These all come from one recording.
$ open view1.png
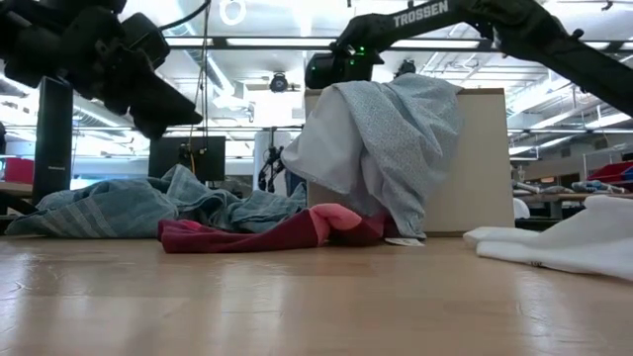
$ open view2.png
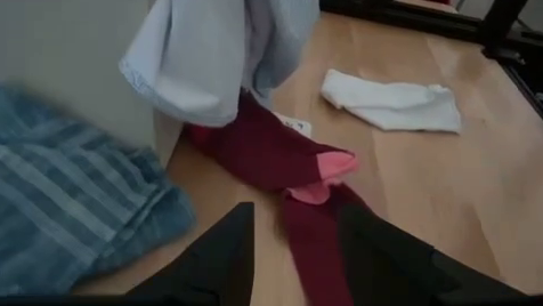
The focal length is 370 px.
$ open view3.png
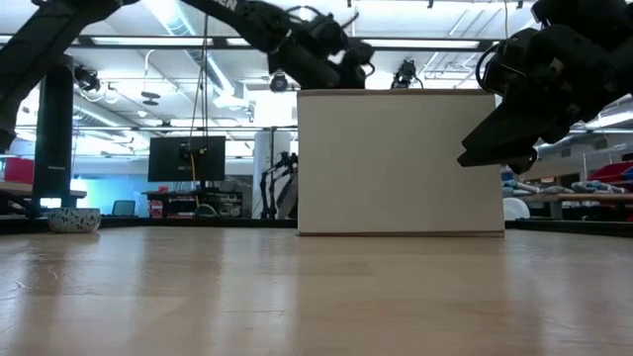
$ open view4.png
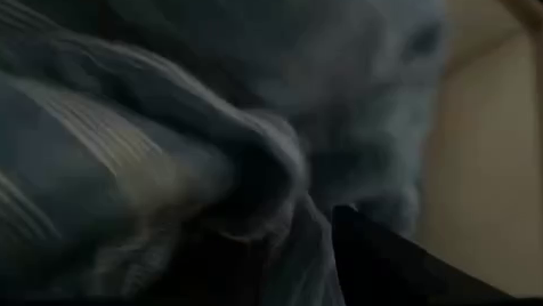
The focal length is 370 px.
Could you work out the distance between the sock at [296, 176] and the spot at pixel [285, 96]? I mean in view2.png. 6.1 in
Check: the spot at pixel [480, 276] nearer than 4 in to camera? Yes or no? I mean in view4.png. No
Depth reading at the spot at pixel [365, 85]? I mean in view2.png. 18.4 in
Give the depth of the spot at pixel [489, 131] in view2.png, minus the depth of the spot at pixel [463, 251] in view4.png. 11.7 in
